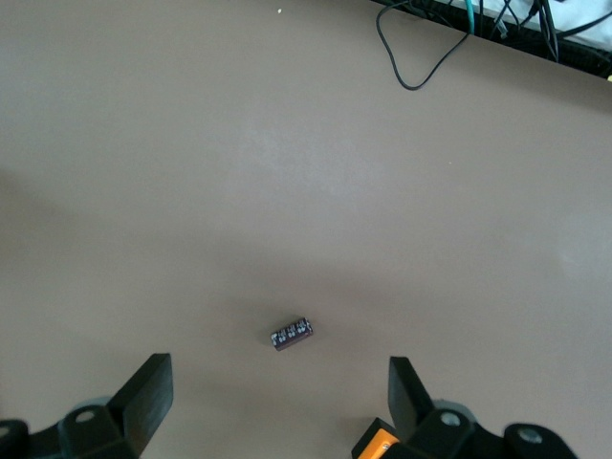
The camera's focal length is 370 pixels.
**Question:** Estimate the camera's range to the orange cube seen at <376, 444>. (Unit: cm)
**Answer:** 56.7 cm.

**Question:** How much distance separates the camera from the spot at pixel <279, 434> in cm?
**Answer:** 61.2 cm.

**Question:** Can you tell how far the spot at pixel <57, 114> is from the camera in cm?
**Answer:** 57.0 cm.

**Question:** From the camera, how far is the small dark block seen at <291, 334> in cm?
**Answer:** 57.6 cm.

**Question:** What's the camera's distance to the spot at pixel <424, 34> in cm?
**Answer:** 56.4 cm.

